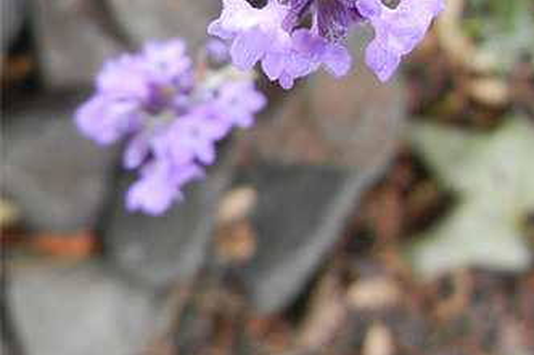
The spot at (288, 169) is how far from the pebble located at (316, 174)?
~0.7 cm
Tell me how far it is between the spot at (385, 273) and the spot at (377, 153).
roughly 3.8 cm
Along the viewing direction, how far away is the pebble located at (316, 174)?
About 35.2 cm.
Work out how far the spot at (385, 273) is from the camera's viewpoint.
About 36.8 cm from the camera.
